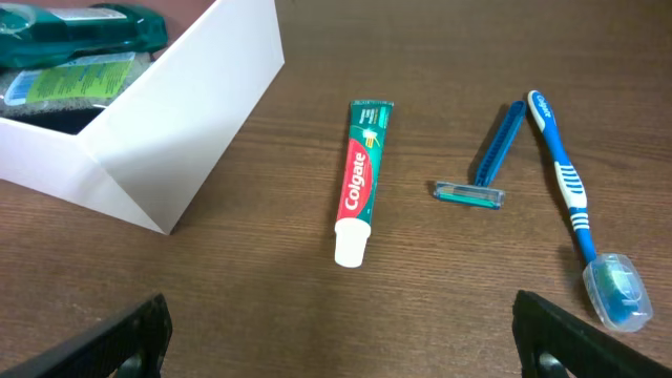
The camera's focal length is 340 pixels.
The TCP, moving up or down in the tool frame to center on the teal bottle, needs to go 2.7 in up.
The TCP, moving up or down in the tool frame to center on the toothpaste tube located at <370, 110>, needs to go 0.6 in up.
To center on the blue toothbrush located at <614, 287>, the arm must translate right.
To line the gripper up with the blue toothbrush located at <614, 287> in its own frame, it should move 5.6 in right and 1.8 in down.
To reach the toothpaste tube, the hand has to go right.
